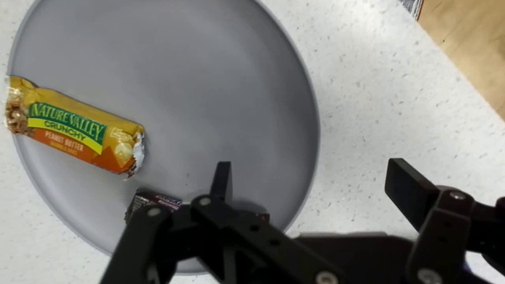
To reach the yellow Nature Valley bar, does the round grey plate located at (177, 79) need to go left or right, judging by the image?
left
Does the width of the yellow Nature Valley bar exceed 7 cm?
No.
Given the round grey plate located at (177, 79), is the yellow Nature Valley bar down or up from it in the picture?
down
